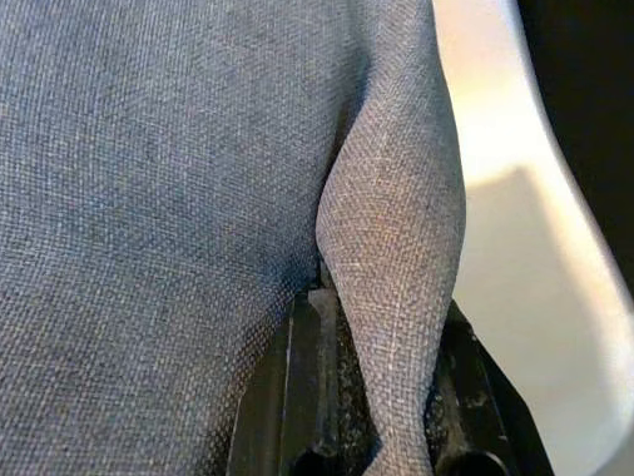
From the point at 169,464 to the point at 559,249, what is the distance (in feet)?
1.406

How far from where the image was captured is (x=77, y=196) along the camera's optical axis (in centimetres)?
8.6

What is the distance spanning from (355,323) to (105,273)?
0.137 ft

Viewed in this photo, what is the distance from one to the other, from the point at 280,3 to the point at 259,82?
0.025 meters

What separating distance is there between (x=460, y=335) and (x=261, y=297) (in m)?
0.037

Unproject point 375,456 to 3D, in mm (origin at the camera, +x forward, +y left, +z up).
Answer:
(66, -7, -28)

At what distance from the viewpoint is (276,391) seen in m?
0.070

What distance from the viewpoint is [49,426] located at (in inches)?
2.84

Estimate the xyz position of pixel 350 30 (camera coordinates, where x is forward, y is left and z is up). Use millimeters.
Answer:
(122, -8, 50)

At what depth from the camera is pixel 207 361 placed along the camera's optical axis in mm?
85

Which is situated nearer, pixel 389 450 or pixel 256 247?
pixel 389 450

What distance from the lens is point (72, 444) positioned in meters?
0.072

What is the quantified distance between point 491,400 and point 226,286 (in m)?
0.049

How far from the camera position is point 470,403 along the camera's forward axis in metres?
0.067

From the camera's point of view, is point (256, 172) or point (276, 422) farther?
point (256, 172)

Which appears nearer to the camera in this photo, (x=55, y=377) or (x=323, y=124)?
(x=55, y=377)

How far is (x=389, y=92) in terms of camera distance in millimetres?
106

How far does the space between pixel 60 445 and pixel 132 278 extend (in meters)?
0.027

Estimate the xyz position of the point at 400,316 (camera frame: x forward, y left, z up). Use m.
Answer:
(0.074, -0.012, -0.011)

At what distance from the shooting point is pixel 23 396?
72 millimetres

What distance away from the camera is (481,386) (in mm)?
69
